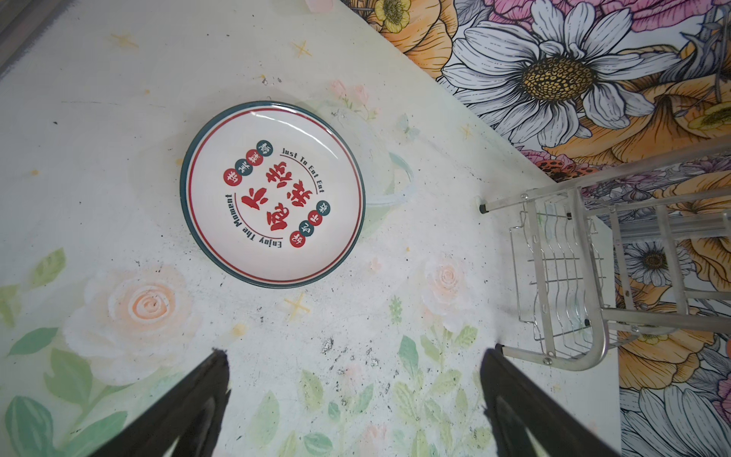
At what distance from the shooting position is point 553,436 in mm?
64

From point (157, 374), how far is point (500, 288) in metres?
0.499

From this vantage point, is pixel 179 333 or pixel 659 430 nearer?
pixel 179 333

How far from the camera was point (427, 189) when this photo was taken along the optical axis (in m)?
0.427

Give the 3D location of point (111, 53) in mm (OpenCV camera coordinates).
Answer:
(-249, -158, 261)

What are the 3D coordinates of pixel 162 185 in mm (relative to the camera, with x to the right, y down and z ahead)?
(-198, -33, 263)

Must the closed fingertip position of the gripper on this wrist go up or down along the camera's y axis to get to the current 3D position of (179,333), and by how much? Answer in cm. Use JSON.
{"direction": "down", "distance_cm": 5.1}

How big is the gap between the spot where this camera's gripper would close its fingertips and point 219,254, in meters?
0.207

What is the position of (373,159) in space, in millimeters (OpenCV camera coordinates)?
(26, -85, 387)

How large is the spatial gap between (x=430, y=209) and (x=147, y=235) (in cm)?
36.7

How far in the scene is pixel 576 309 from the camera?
566 millimetres

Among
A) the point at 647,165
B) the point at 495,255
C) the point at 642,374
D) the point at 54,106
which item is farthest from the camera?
the point at 642,374

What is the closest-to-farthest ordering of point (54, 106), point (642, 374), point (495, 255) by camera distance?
point (54, 106)
point (495, 255)
point (642, 374)

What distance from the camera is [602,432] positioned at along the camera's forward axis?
0.535 metres

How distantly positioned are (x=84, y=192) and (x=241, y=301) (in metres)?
0.168

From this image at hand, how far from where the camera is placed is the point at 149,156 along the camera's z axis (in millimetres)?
262

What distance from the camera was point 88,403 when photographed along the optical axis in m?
0.212

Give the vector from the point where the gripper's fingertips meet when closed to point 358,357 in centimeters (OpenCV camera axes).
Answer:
(0.3, 11.1, 22.9)

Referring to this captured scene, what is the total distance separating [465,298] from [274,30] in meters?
0.469

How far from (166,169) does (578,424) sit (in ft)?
1.105

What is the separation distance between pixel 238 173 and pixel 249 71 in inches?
5.24

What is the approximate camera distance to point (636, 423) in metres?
0.603

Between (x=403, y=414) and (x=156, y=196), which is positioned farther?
(x=403, y=414)

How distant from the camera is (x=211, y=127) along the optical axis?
0.265 m

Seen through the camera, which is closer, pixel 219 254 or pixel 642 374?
pixel 219 254

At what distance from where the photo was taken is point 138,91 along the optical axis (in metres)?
0.266

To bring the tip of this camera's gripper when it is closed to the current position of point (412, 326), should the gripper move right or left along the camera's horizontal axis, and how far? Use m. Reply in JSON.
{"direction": "right", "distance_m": 0.080}
